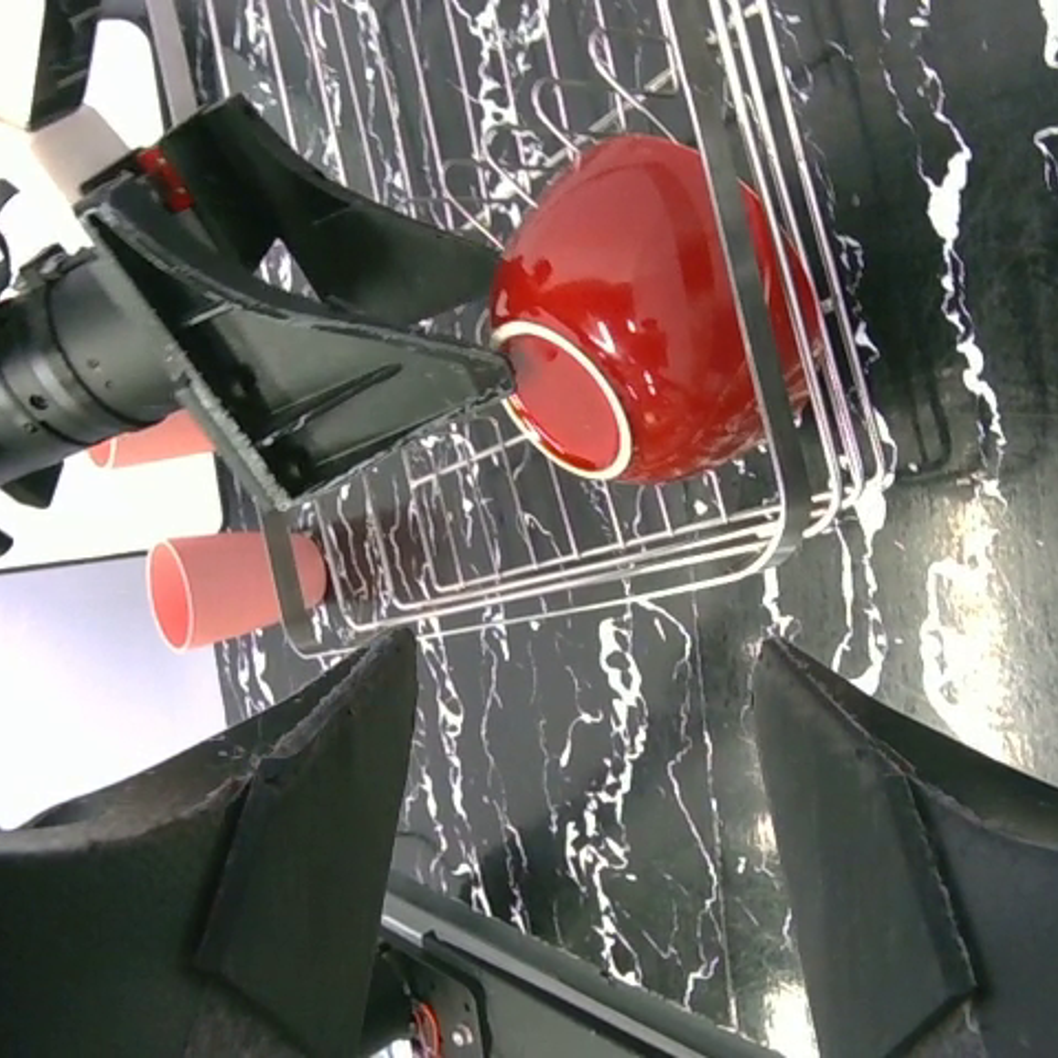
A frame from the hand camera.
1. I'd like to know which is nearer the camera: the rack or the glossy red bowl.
glossy red bowl
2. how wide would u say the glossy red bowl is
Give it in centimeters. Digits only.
7.6
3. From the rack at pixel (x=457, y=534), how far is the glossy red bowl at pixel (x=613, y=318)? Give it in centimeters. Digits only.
28.8
